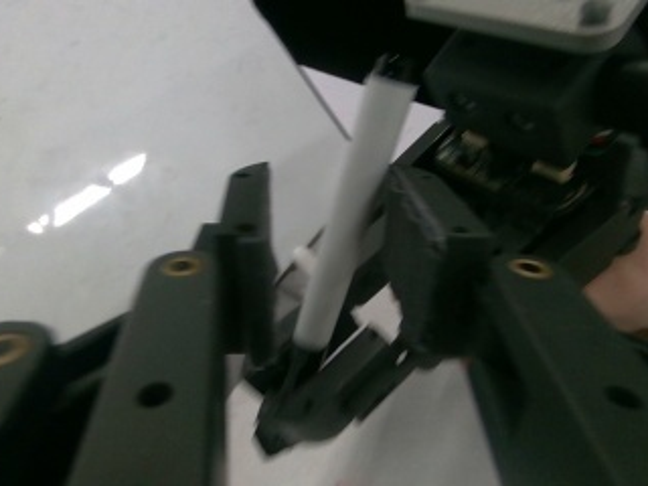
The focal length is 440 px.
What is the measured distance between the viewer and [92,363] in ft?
0.232

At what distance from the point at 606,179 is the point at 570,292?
4.24 inches

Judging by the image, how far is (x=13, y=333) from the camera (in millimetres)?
62

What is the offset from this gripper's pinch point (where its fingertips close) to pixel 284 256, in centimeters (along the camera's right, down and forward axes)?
(-2.3, 1.2, 15.0)

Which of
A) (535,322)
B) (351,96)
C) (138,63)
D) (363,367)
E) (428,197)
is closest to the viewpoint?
(535,322)

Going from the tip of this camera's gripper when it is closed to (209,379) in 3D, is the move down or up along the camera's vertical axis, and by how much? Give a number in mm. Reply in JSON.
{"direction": "down", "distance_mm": 22}

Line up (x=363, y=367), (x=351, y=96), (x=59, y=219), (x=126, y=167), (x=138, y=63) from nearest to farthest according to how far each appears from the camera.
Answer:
(x=363, y=367), (x=59, y=219), (x=126, y=167), (x=138, y=63), (x=351, y=96)

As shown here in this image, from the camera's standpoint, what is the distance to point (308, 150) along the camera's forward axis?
30.0 cm

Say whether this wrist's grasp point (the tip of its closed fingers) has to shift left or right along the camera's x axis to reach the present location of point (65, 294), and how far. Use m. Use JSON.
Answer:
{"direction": "left", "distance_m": 0.106}

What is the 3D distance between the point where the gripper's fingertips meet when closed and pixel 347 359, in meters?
0.046

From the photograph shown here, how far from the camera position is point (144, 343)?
60mm

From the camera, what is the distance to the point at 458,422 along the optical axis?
9.36 inches

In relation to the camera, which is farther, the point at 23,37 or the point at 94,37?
the point at 94,37

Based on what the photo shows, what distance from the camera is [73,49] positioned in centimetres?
20.8

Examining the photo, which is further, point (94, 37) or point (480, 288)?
point (94, 37)

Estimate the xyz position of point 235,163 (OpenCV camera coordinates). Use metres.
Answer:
(-0.052, -0.047, 0.254)

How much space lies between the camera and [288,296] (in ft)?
0.913

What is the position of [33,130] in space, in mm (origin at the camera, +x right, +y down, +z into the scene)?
(-127, -49, 185)

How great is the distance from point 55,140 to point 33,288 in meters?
0.068

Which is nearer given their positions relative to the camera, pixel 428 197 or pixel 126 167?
pixel 428 197

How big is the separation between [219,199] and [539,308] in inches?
7.71

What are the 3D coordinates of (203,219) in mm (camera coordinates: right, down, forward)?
(-64, -12, 230)

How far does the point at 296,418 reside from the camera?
12.6cm

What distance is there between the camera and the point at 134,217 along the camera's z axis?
0.205 m

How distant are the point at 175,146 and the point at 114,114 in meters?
0.033

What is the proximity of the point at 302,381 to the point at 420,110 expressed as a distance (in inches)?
16.74

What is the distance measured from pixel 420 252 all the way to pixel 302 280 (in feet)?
0.605
